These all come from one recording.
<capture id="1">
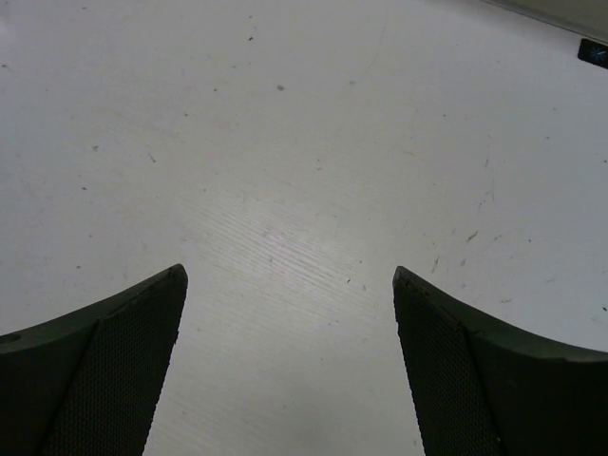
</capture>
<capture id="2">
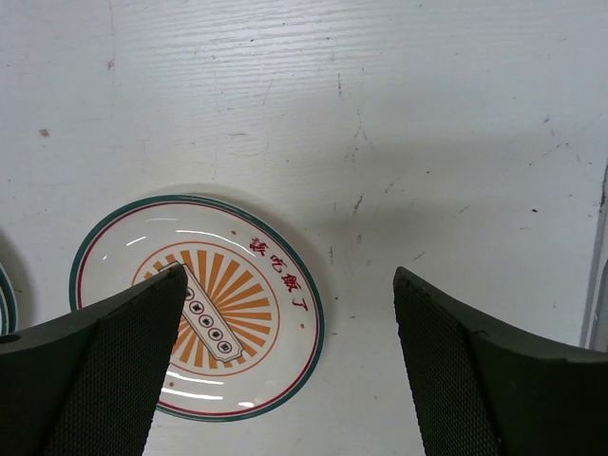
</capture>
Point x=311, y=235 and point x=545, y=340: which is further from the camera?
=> Point x=311, y=235 is the farther one.
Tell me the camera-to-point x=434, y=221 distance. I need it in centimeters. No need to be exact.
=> Approximately 27 centimeters.
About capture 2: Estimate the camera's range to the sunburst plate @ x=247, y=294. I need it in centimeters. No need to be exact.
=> Roughly 30 centimeters.
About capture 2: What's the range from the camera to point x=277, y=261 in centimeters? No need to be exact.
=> I'd say 29 centimeters.
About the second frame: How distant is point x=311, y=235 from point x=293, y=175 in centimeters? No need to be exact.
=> Around 5 centimeters.
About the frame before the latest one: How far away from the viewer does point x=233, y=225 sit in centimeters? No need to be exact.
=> Roughly 32 centimeters.
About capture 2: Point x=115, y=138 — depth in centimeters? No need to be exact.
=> That's 26 centimeters.
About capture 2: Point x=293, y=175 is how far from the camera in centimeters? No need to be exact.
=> It's about 26 centimeters away.
